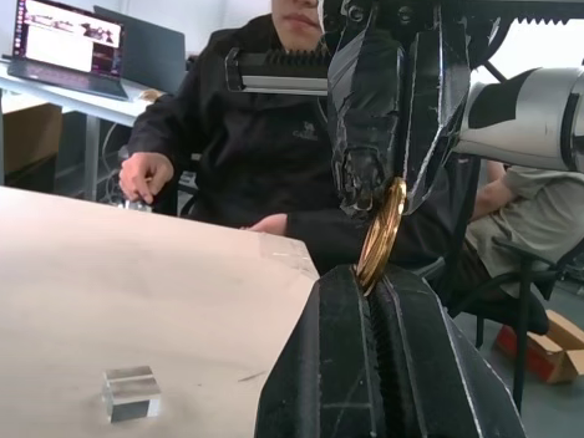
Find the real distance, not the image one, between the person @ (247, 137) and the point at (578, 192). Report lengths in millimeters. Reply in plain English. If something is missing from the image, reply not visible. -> ~1073 millimeters
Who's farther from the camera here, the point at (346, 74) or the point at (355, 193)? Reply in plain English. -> It would be the point at (346, 74).
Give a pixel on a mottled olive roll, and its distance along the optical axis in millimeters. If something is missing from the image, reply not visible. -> not visible
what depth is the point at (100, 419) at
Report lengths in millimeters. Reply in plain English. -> Depth: 282 millimeters.
